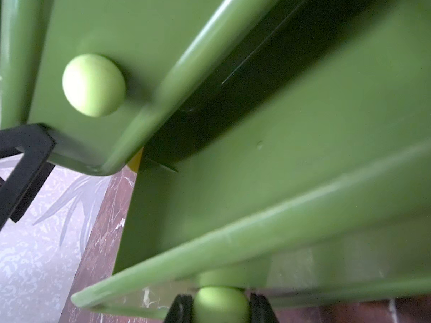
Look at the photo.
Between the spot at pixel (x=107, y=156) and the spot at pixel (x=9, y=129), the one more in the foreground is the spot at pixel (x=9, y=129).
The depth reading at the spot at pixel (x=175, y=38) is 10 centimeters.
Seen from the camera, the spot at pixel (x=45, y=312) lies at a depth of 53 centimeters.
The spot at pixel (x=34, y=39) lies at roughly 10 centimeters from the camera.
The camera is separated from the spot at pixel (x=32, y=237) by 54 centimeters.
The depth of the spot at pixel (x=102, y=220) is 50 centimeters.
